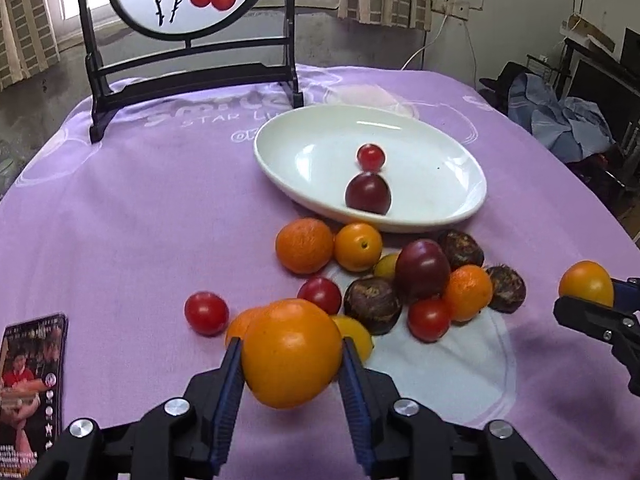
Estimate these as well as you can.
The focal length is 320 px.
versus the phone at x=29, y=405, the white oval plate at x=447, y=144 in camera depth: farther
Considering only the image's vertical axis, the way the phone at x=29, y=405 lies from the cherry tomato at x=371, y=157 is down.
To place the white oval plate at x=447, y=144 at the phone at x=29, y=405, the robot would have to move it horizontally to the left in the image.
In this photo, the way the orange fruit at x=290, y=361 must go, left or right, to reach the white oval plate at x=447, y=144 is right.
